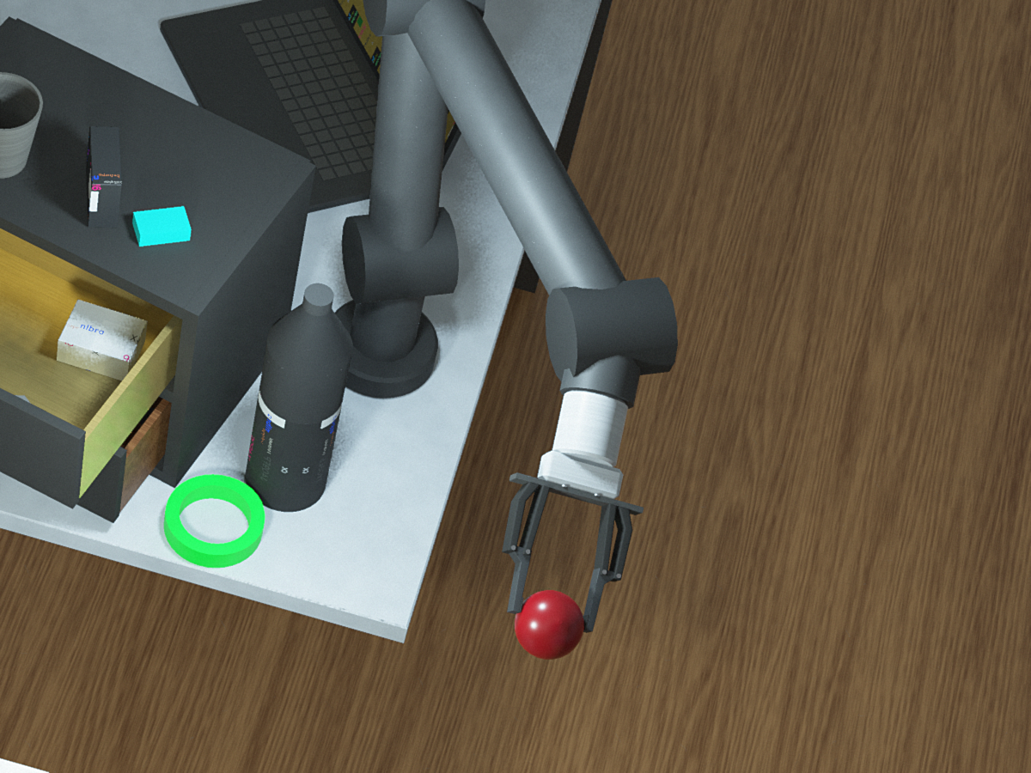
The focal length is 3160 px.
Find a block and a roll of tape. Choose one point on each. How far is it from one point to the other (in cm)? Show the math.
Block: at (161, 226), depth ~ 319.5 cm
Roll of tape: at (207, 550), depth ~ 330.1 cm
Gap in the image plane ~ 33.5 cm
Depth gap = 330.1 - 319.5 = 10.6 cm
Total distance = sqrt(gap in the image plane**2 + depth gap**2) = sqrt(33.5**2 + 10.6**2) = 35.1 cm
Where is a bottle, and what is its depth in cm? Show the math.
Location: (299, 404)
Opposite edges: (258, 390), (341, 404)
Apparent size = sqrt((341 - 258)**2 + (404 - 390)**2) = 84 px
Real size ~ 8.7 cm
Distance from the camera = focal length * real size / apparent size = 3160 * 8.7 / 84 = 327.3 cm
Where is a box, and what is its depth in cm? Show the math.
Location: (101, 340)
Opposite edges: (64, 328), (139, 352)
Apparent size = sqrt((139 - 64)**2 + (352 - 328)**2) = 79 px
Real size ~ 8.1 cm
Distance from the camera = focal length * real size / apparent size = 3160 * 8.1 / 79 = 324.0 cm
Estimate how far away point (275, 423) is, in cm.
327.1
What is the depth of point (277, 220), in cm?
326.0
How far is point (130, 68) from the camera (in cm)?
374.6
